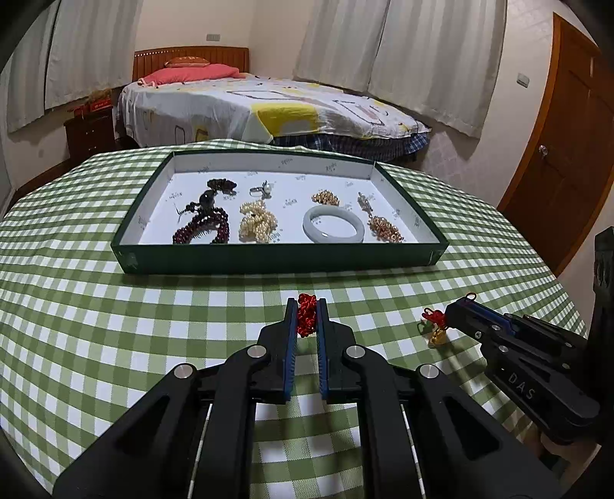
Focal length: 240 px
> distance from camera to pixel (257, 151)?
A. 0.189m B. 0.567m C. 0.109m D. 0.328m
D
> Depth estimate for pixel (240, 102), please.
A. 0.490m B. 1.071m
A
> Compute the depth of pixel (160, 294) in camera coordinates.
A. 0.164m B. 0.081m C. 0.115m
A
